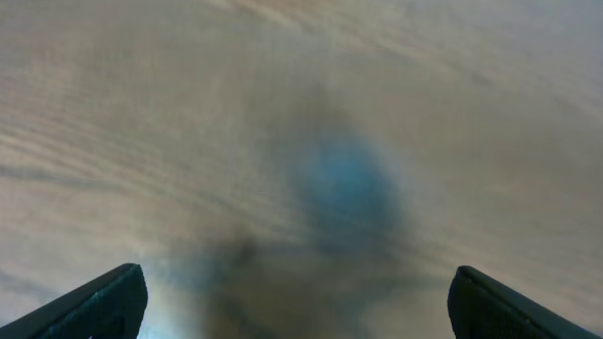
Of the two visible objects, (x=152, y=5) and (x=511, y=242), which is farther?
(x=152, y=5)

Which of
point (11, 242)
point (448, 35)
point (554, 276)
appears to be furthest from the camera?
point (448, 35)

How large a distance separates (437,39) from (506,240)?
19.2cm

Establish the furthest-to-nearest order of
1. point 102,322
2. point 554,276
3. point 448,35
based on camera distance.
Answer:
point 448,35
point 554,276
point 102,322

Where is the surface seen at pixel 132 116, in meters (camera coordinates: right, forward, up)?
(-0.119, 0.229, 0.037)

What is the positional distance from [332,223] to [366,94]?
0.114m

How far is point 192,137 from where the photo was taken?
23.0 centimetres

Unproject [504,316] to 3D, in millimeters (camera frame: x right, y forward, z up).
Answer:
(44, 72, -32)

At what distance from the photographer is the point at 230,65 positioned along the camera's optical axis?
261 mm

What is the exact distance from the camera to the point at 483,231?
24.0 cm

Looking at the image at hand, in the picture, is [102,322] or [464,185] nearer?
[102,322]

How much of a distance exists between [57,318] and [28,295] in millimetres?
158

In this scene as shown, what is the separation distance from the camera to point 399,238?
0.227 metres

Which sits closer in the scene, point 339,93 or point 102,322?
point 102,322

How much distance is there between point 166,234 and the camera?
0.201 m

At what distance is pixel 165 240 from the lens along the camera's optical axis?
0.656 feet

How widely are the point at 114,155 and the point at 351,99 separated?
0.583ft

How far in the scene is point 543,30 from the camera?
1.146 ft

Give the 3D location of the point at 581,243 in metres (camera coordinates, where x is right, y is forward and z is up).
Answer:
(0.209, 0.250, -0.055)

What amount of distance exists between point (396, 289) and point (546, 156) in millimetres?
182

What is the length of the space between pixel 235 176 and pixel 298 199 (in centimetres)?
4.6

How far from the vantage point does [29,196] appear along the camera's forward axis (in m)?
0.196

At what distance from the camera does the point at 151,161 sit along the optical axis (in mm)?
218
